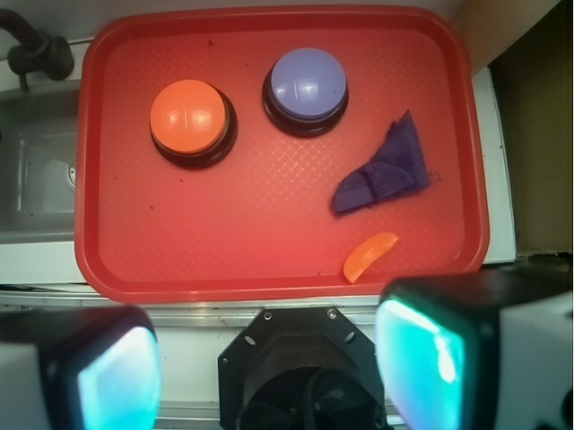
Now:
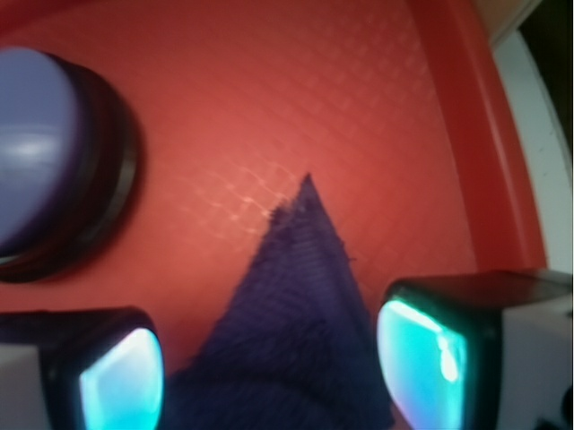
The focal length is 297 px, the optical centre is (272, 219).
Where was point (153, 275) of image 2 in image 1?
[349, 140]
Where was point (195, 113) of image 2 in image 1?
[364, 86]
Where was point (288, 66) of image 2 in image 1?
[397, 73]
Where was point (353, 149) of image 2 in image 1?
[419, 106]
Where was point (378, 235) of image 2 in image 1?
[425, 136]
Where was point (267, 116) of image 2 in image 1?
[389, 90]
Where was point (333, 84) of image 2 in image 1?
[413, 82]
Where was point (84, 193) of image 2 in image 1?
[338, 106]
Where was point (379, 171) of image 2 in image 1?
[427, 115]
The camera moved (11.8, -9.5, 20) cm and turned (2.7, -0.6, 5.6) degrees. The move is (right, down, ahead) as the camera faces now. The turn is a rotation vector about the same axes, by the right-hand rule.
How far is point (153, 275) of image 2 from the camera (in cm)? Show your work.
Match in image 1: (349, 140)
Lens distortion: small
Without the rotation = (349, 140) rotated by (-2.7, 0.6, -5.6) degrees = (344, 147)
Parallax in x = 344 - 153 = 191 px
Pixels from centre = 344 - 272 = 72 px
Depth = (focal length * move right - pixels from centre * move ahead) / parallax = (297 * 11.8 - 72 * 20) / 191 = (3504.6 - 1440) / 191 = 2064.6 / 191 = 10.8 cm
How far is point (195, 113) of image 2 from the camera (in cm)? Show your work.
Match in image 1: (364, 86)
Lens distortion: small
Without the rotation = (364, 86) rotated by (-2.7, 0.6, -5.6) degrees = (353, 94)
Parallax in x = 353 - 195 = 158 px
Pixels from centre = 353 - 272 = 81 px
Depth = (focal length * move right - pixels from centre * move ahead) / parallax = (297 * 11.8 - 81 * 20) / 158 = (3504.6 - 1620) / 158 = 1884.6 / 158 = 11.9 cm
